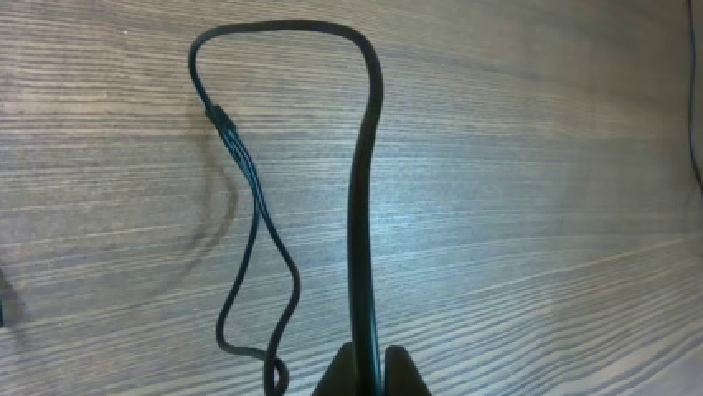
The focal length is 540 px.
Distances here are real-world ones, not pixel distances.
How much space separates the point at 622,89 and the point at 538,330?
279 mm

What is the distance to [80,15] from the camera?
250mm

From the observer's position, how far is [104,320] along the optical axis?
25.5 cm

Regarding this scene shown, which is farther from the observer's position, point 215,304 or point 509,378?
point 509,378

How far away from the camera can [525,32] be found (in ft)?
1.474

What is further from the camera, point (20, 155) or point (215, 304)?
point (215, 304)

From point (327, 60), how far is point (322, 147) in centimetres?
5.5

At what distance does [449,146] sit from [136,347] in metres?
0.243

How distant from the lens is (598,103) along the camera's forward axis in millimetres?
519

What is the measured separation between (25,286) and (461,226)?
27.4 centimetres

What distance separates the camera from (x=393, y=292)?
358 mm

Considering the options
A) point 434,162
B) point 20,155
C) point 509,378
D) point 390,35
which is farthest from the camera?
point 509,378

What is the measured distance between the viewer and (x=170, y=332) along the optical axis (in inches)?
10.74

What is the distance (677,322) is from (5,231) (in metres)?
0.664

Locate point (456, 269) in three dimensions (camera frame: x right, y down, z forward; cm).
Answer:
(7.8, 5.3, 39.3)

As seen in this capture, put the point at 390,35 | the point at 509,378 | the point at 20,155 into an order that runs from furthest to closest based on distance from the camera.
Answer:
the point at 509,378 > the point at 390,35 > the point at 20,155

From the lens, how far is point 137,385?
264 mm

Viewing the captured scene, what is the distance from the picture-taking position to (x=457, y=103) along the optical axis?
398mm

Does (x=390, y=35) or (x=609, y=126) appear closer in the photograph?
(x=390, y=35)

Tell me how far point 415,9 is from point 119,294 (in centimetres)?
26.3

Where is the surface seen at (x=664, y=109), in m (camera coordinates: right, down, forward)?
(0.369, -0.104, 0.607)

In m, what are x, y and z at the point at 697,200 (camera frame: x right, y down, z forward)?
(0.438, 0.003, 0.653)

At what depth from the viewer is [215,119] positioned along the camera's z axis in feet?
0.943
